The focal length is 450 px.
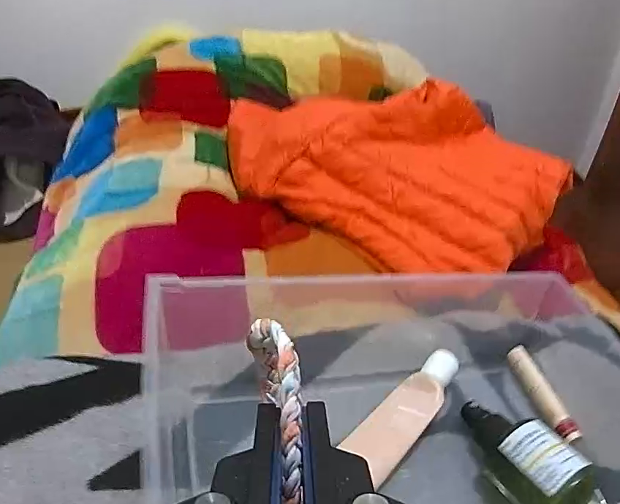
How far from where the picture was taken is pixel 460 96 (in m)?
0.682

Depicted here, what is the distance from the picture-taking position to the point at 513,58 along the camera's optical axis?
1.787m

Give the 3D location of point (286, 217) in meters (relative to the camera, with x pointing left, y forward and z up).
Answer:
(0.029, 0.551, 0.042)

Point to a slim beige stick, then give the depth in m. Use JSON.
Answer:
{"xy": [543, 391], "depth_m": 0.261}

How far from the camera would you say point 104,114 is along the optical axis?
68.7 centimetres

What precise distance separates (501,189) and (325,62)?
0.457 meters

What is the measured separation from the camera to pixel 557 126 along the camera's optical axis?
6.806ft

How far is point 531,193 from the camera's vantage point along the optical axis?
0.555 metres

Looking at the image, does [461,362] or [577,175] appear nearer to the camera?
[461,362]

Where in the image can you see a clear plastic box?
[163, 358]

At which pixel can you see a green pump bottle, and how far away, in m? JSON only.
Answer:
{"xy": [532, 468], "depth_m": 0.178}

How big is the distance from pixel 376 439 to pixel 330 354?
0.188 feet

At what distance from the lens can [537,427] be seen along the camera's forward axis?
197 millimetres

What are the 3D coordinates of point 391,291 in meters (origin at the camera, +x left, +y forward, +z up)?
(-0.044, 0.239, -0.021)

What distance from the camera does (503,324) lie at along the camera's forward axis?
0.930 ft

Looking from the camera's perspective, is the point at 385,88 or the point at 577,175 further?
the point at 577,175

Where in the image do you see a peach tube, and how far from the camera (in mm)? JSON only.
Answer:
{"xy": [404, 417], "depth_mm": 230}

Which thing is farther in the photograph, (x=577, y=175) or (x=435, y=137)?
(x=577, y=175)

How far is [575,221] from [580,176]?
327 mm

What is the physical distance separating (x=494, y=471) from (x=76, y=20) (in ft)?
5.694

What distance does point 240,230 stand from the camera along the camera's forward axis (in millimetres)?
502
